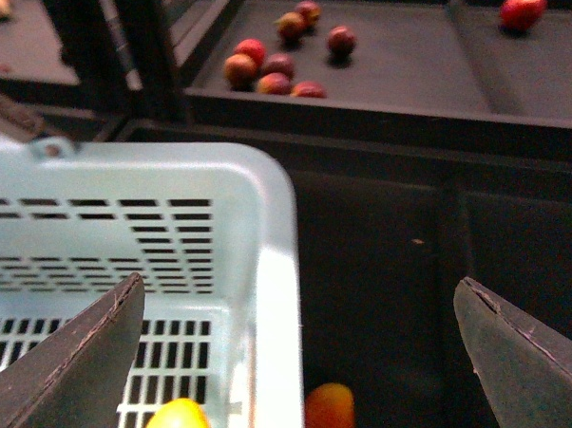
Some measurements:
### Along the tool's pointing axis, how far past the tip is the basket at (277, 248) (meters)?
0.070

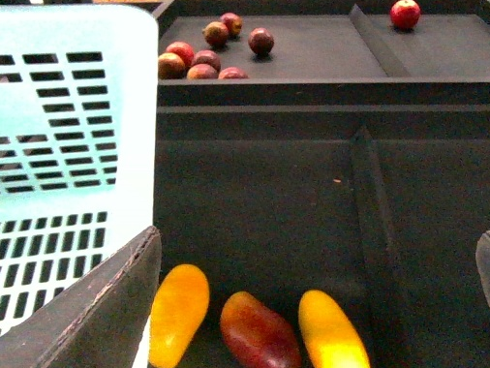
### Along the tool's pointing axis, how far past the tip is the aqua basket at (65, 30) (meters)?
0.213

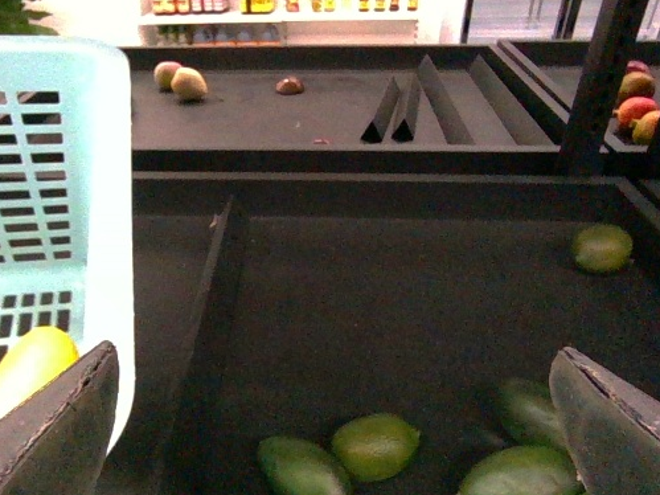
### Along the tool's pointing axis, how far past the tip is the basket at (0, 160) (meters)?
0.264

